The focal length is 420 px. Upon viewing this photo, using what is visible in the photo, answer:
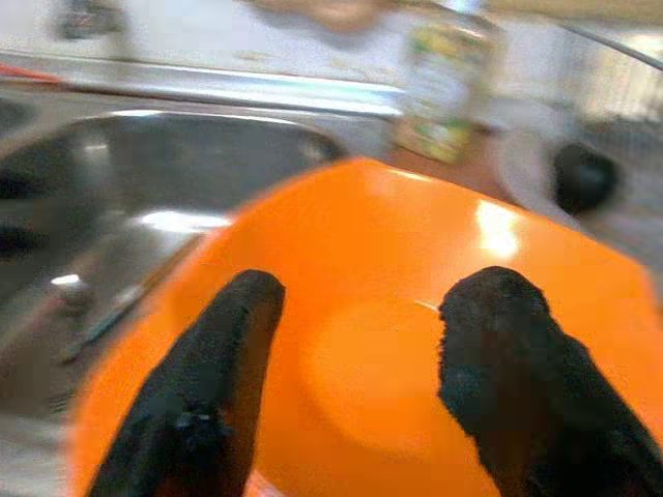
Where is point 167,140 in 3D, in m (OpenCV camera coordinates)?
(-0.197, -0.126, 0.501)

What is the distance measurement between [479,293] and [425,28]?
34.9 centimetres

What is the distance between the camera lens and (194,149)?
0.503 metres

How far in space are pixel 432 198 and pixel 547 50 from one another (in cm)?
33.2

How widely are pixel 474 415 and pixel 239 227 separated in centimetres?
14.6

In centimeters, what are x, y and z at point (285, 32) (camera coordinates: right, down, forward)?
(-5.5, -25.4, 49.8)

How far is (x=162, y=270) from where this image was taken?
49.5 cm

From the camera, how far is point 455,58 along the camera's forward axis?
359 mm

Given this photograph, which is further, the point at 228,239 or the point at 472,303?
the point at 228,239

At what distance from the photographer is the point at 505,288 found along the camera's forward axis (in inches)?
3.40

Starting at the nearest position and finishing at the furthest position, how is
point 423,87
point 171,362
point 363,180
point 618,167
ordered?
point 171,362
point 363,180
point 618,167
point 423,87

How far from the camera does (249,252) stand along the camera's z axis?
0.661 ft

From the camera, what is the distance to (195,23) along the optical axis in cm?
51.3

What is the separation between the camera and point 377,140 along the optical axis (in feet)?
1.444

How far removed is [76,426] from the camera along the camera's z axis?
0.155 meters

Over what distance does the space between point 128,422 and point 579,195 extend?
0.314 meters

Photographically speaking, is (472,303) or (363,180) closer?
(472,303)

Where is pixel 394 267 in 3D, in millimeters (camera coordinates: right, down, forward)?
(36, 13, 237)

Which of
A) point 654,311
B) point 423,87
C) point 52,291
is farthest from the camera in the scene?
point 52,291

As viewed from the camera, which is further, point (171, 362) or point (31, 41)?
point (31, 41)

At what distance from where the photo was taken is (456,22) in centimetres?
35.5

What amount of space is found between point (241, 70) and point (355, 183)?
371 millimetres

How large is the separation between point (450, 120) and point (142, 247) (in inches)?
15.25
